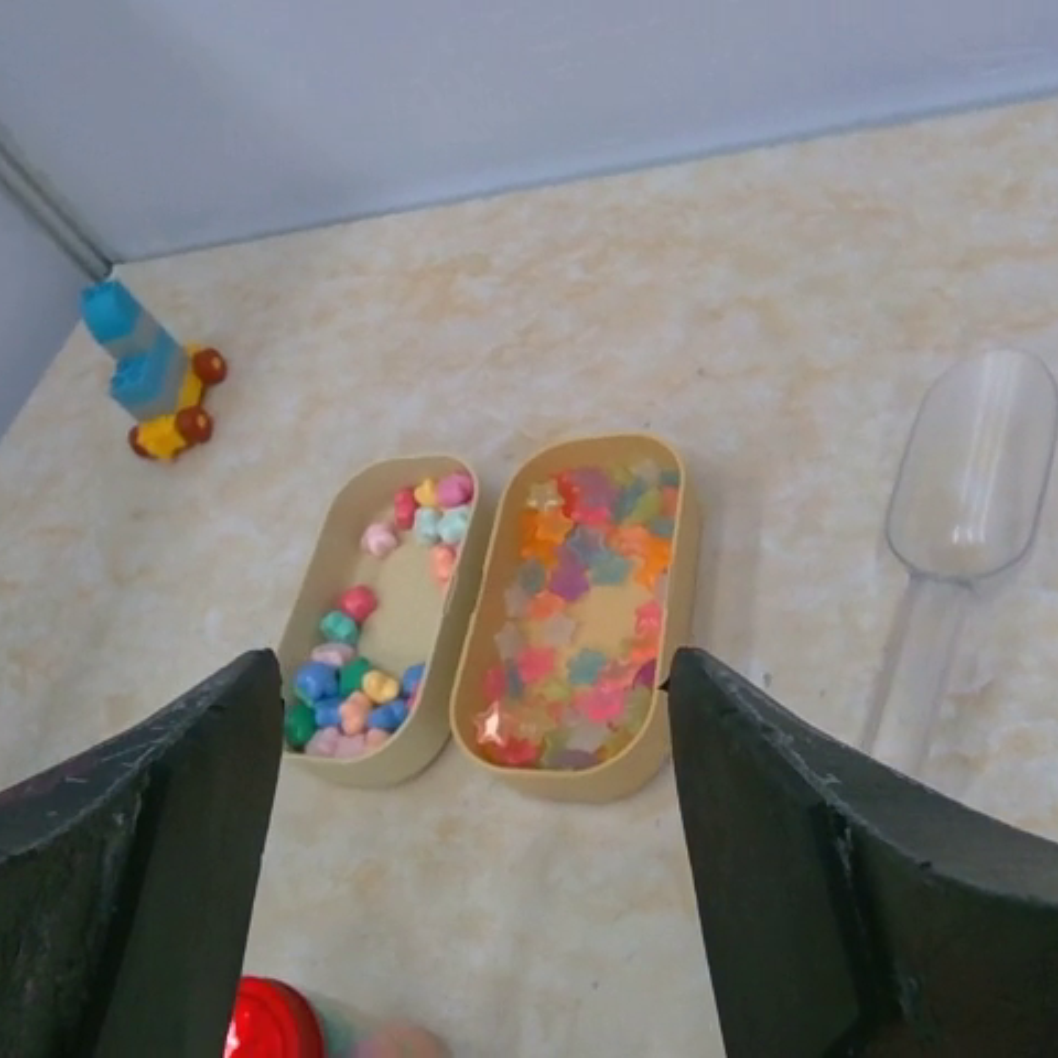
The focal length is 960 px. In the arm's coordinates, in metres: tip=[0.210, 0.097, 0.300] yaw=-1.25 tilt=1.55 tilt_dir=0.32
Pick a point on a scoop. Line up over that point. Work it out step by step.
Scoop: at (984, 435)
Where the gripper would land: (801, 1038)
Offset right in the picture ≈ 0.136 m
Offset up in the picture ≈ 0.231 m
Picture right, in the arm's axes = (cos(yaw), sin(yaw)) = (cos(-1.25), sin(-1.25)) = (0.315, -0.949)
Picture up, in the arm's axes = (-sin(yaw), cos(yaw)) = (0.949, 0.315)
Move = offset right × picture right + offset up × picture up = 0.136 × (0.315, -0.949) + 0.231 × (0.949, 0.315) = (0.262, -0.056) m
Target = tip + move = (0.210, 0.097) + (0.262, -0.056) = (0.472, 0.041) m
Length of the move = √(0.262² + (-0.056)²) = 0.268 m
Lined up already (within 0.02 m)? 0.268 ≥ 0.02, so no
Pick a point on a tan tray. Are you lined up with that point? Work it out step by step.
Tan tray: at (600, 783)
Where the gripper would land: (801, 1038)
Offset right in the picture ≈ -0.061 m
Offset up in the picture ≈ 0.101 m
Picture right, in the arm's axes = (cos(yaw), sin(yaw)) = (cos(-1.25), sin(-1.25)) = (0.315, -0.949)
Picture up, in the arm's axes = (-sin(yaw), cos(yaw)) = (0.949, 0.315)
Move = offset right × picture right + offset up × picture up = -0.061 × (0.315, -0.949) + 0.101 × (0.949, 0.315) = (0.077, 0.090) m
Target = tip + move = (0.210, 0.097) + (0.077, 0.090) = (0.287, 0.187) m
Length of the move = √(0.077² + 0.090²) = 0.118 m
Lined up (within 0.02 m)? 0.118 ≥ 0.02, so no
